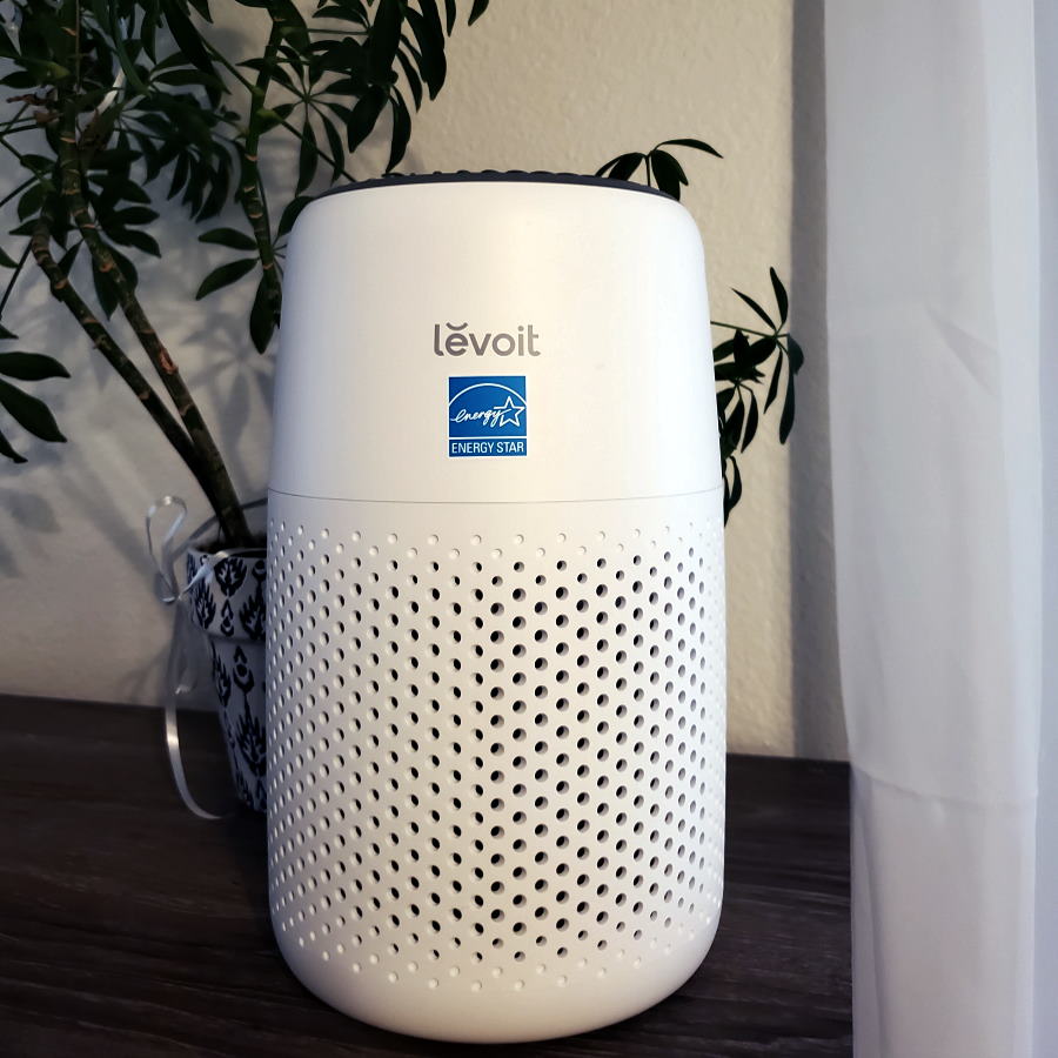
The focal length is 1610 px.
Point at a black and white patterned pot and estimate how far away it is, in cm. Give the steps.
Location: (234, 656)
Edge pixels: (225, 557), (255, 809)
Span in the image = sqrt((255 - 225)^2 + (809 - 557)^2) = 254 px
Actual span: about 14.2 cm
Distance from the camera = focal length * actual span / span in the image = 1610 * 14.2 / 254 = 90.0 cm
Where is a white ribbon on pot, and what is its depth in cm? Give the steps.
Location: (180, 621)
Edge pixels: (178, 496), (194, 814)
Span in the image = sqrt((194 - 178)^2 + (814 - 496)^2) = 318 px
Actual span: about 19.1 cm
Distance from the camera = focal length * actual span / span in the image = 1610 * 19.1 / 318 = 96.7 cm
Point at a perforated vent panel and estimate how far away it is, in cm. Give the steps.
Location: (494, 748)
Edge pixels: (470, 1035), (522, 513)
Span in the image = sqrt((522 - 470)^2 + (1035 - 513)^2) = 525 px
Actual span: about 22.9 cm
Distance from the camera = focal length * actual span / span in the image = 1610 * 22.9 / 525 = 70.2 cm
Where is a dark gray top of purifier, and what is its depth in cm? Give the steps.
Location: (495, 180)
Edge pixels: (326, 191), (671, 198)
Span in the image = sqrt((671 - 326)^2 + (198 - 191)^2) = 345 px
Actual span: about 14.7 cm
Distance from the camera = focal length * actual span / span in the image = 1610 * 14.7 / 345 = 68.6 cm
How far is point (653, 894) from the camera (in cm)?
72.1
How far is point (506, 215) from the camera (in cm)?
67.6
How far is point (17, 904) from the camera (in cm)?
83.6
